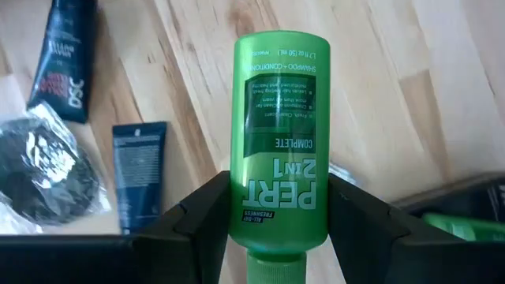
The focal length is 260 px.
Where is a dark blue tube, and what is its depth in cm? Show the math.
Position in the image: (139, 138)
Edges: (115, 178), (161, 177)
Span in the image = √((161 - 115)² + (178 - 177)²) = 46 px
Real span ≈ 3.7 cm
Distance = focal length · real span / span in the image = 260 · 3.7 / 46 = 20.9 cm
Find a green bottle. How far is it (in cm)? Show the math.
Position in the image: (281, 68)
Edges: (231, 156), (328, 158)
Span in the image = √((328 - 231)² + (158 - 156)²) = 97 px
Real span ≈ 3.5 cm
Distance = focal length · real span / span in the image = 260 · 3.5 / 97 = 9.4 cm
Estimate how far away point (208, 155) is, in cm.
22.2
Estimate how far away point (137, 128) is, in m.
0.214
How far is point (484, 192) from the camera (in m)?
0.208
